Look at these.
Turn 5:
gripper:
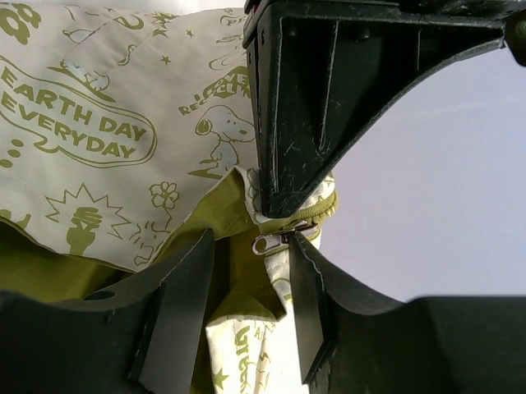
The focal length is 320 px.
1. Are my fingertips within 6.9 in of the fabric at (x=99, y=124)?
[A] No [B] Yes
[B]
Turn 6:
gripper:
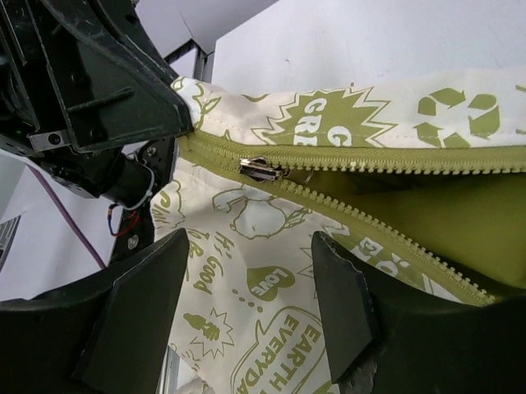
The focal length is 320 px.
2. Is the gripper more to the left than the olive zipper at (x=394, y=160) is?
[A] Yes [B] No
[A]
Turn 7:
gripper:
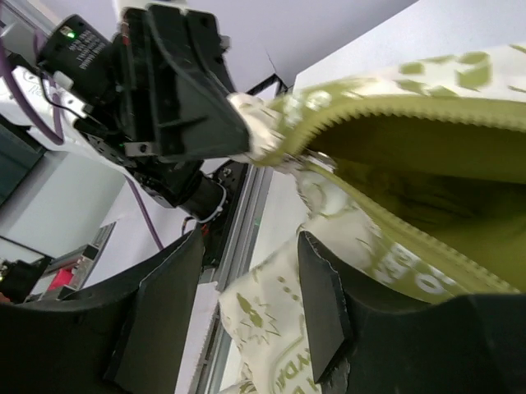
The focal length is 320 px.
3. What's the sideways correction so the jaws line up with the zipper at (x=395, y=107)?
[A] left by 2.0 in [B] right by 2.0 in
[B]
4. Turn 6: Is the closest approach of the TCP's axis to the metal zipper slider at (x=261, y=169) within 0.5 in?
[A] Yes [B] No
[B]
